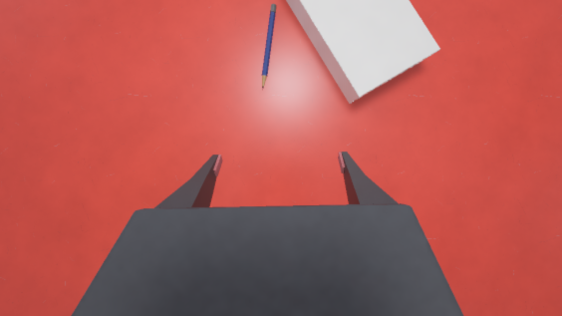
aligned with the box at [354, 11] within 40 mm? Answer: No.
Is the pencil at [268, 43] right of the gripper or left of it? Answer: Left.
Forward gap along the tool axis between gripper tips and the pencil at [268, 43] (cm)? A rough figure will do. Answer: 25 cm.
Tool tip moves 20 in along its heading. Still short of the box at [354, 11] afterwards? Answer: No.
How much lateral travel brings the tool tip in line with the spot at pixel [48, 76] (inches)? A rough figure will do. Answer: Left: 14 in.
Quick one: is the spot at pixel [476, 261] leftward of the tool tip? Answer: No.
